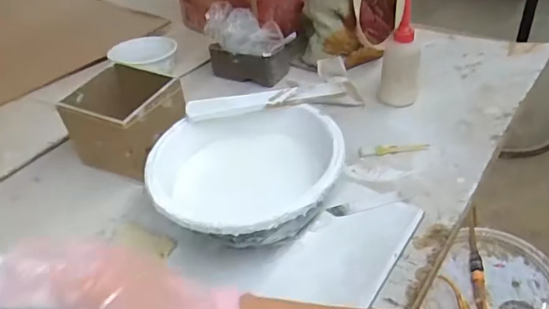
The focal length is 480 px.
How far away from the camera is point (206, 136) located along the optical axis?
602 millimetres

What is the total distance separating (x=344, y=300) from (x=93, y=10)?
0.897 meters

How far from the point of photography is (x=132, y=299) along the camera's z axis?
0.750ft

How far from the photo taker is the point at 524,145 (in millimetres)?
1638

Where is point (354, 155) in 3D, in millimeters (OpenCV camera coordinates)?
(111, 2, 652)

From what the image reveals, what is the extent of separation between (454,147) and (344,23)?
0.293m

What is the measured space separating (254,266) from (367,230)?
13.4 cm

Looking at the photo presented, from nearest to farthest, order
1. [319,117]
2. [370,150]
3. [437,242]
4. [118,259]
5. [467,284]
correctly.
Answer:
[118,259] → [437,242] → [319,117] → [370,150] → [467,284]

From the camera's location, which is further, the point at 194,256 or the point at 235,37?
the point at 235,37

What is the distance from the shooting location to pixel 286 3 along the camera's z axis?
88.0 cm

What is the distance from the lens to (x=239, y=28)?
806 mm

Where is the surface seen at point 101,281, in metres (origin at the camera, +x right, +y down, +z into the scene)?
(-0.078, 0.058, 0.225)

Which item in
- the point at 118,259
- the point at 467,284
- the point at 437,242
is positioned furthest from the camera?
the point at 467,284

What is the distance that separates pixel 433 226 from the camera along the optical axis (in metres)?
0.539

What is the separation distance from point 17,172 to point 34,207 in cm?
7.9

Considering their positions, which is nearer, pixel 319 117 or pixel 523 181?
pixel 319 117

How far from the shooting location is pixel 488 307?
0.868 m

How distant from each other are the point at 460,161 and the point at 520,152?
120.7 cm

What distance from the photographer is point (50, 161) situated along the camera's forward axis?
0.692 metres

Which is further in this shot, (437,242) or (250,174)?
(250,174)

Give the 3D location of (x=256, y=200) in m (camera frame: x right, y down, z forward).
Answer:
(-0.020, 0.056, 0.577)

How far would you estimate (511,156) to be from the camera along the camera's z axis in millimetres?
1679

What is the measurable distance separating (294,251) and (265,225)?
0.079 meters
